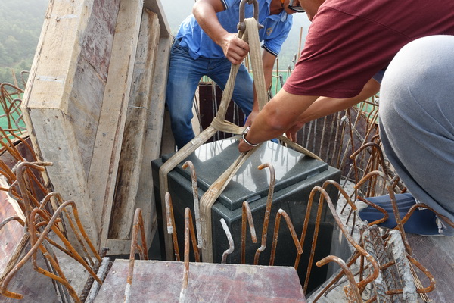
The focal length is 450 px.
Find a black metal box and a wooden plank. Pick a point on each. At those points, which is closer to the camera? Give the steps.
Black metal box: at (256, 195), depth ~ 134.0 cm
Wooden plank: at (134, 130), depth ~ 168.0 cm
Comparison: 134.0 < 168.0
Closer: black metal box
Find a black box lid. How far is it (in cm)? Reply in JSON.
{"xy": [249, 170], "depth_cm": 146.0}
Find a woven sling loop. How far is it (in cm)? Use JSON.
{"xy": [209, 134], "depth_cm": 154.5}
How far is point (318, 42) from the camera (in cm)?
118.2
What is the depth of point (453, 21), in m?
1.146
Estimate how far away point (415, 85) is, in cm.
108.9
